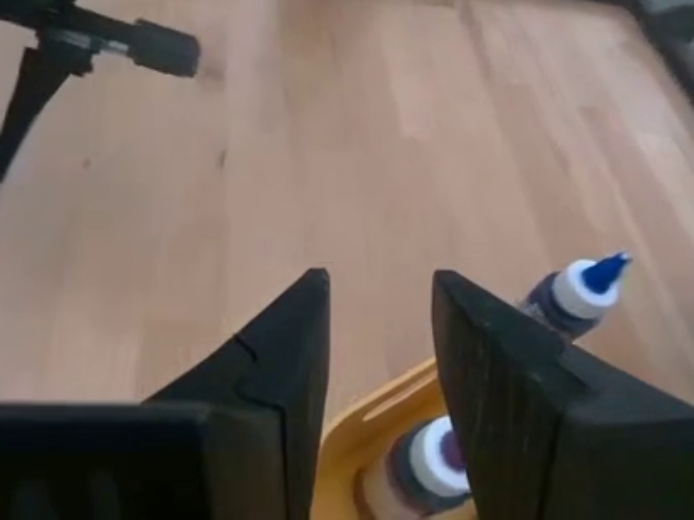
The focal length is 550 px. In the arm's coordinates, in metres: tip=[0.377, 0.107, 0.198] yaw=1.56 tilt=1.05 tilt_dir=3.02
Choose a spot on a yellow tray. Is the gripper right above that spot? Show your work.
Yellow tray: at (372, 419)
Going straight down, the gripper lands at: (269, 515)
Offset right in the image ≈ 0.039 m
Offset up in the image ≈ 0.030 m
Image right, in the arm's axes = (cos(yaw), sin(yaw)) = (cos(1.56), sin(1.56)) = (0.011, 1.000)
Image up, in the arm's axes = (-sin(yaw), cos(yaw)) = (-1.000, 0.011)
Move = offset right · image right + offset up · image up = 0.039 · (0.011, 1.000) + 0.030 · (-1.000, 0.011) = (-0.030, 0.039) m
Target = tip + move = (0.377, 0.107) + (-0.030, 0.039) = (0.347, 0.146) m
Length of the move = √((-0.030)² + 0.039²) = 0.049 m
Lined up (within 0.02 m)? 0.049 ≥ 0.02, so no
